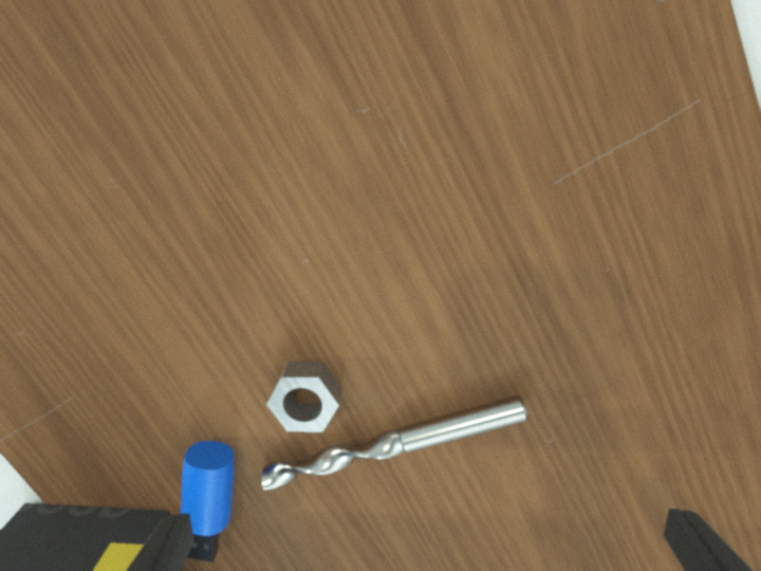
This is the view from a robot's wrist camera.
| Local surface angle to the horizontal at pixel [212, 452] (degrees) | 90 |
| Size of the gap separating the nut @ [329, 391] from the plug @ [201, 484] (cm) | 2.0 |
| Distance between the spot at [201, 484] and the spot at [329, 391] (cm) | 4.4 |
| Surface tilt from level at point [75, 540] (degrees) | 90 |
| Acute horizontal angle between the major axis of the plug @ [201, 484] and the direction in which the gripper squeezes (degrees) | 80 |
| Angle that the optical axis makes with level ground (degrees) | 69 |
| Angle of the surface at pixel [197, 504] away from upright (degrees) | 87 |
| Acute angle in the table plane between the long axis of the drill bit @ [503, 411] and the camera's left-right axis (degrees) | 20 |
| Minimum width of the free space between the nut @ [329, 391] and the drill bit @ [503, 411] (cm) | 0.9 |
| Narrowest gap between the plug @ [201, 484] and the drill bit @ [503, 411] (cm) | 0.8 |
